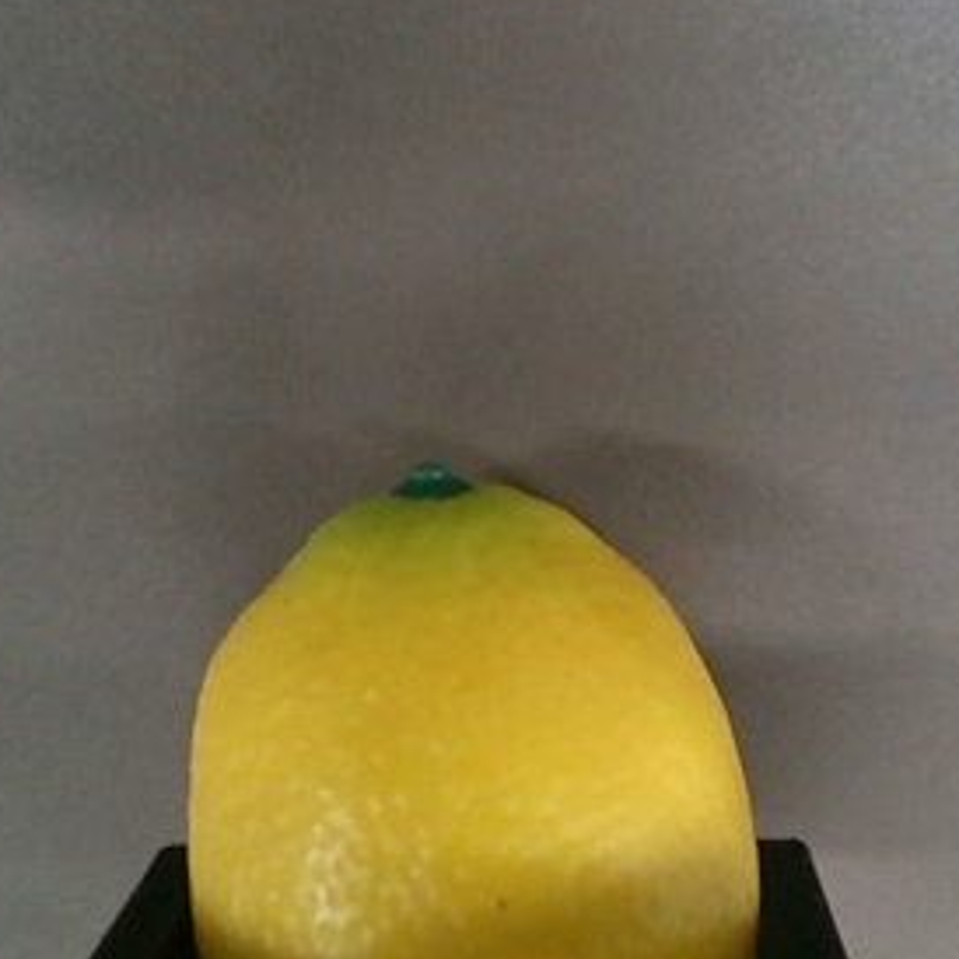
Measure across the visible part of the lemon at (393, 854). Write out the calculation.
Physical size ~ 5.8 cm
Edge pixels: (190, 854), (754, 854)
Size in the image = 754 - 190 = 564 px
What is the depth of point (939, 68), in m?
0.147
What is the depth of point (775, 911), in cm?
13.8
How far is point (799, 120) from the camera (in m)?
0.150
